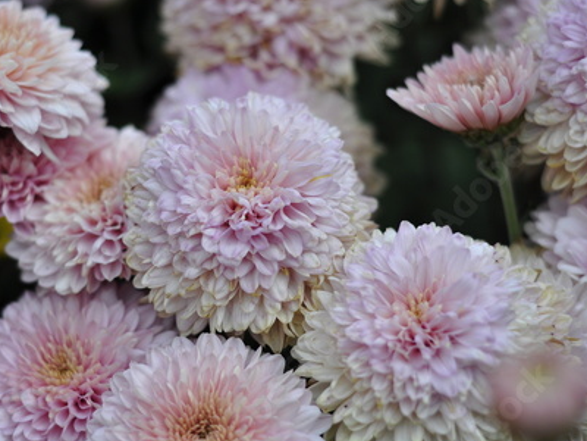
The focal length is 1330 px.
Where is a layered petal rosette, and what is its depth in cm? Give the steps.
Pixel: (242, 215)
Edges: (157, 309), (325, 124)
Size in the image = sqrt((325 - 157)^2 + (309 - 124)^2) = 250 px
True size: about 5.9 cm
Distance = focal length * true size / size in the image = 1330 * 5.9 / 250 = 31.4 cm
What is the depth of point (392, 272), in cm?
30.0
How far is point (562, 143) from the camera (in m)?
0.331
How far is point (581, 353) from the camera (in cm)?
30.8
